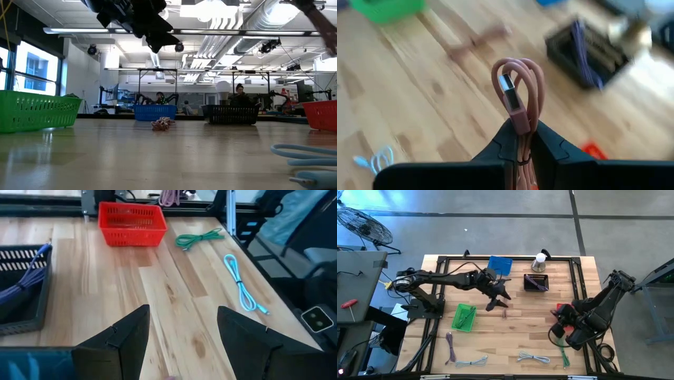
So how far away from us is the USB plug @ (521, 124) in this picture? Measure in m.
0.082 meters
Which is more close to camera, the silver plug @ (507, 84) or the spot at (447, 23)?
The silver plug @ (507, 84)
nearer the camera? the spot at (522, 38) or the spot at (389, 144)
The spot at (389, 144)
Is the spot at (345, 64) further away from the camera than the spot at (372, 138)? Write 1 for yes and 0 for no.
1
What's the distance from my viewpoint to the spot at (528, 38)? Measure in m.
0.428 meters
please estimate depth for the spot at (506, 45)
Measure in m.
0.417 meters
